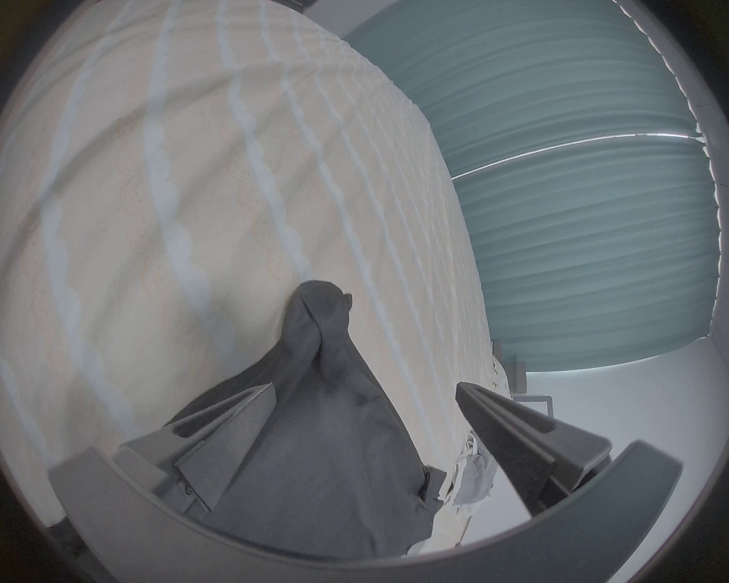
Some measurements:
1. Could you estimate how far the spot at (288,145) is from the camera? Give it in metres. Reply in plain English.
Estimated at 0.151 meters.
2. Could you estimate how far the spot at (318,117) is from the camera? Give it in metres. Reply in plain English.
Estimated at 0.186 meters.
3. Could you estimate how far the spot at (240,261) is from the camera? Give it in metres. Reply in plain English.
Estimated at 0.115 meters.
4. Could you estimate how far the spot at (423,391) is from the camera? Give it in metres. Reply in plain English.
Estimated at 0.291 meters.
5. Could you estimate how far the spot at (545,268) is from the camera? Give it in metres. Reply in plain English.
Estimated at 1.043 meters.
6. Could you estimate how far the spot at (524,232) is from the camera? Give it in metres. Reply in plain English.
Estimated at 1.046 meters.
